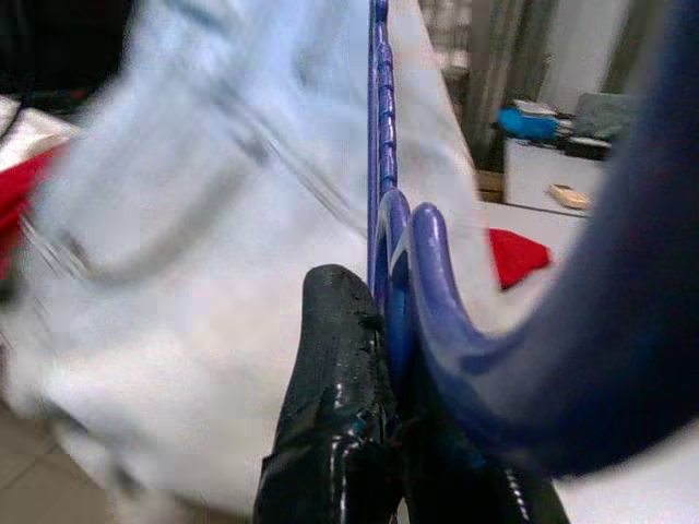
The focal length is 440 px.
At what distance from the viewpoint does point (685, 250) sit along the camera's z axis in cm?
4.8

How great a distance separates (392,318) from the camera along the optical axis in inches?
3.15

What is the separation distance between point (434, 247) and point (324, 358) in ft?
0.08

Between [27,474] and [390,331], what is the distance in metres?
1.11

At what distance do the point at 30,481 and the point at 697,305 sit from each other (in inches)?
45.08

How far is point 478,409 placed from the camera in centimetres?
6.3

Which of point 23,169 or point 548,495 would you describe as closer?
point 548,495

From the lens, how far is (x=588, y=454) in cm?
5.4

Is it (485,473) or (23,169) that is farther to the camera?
(23,169)

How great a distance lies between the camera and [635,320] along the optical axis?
5.0 cm

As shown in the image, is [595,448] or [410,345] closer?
[595,448]

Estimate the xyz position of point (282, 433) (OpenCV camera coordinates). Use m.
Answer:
(-0.009, 0.024, 0.061)

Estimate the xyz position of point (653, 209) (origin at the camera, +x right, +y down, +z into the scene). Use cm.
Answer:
(3.4, -0.6, 4.9)

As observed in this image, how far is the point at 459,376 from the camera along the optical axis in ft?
0.21

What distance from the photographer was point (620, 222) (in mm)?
51

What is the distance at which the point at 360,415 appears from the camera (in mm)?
60

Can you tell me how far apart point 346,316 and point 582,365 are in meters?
0.04
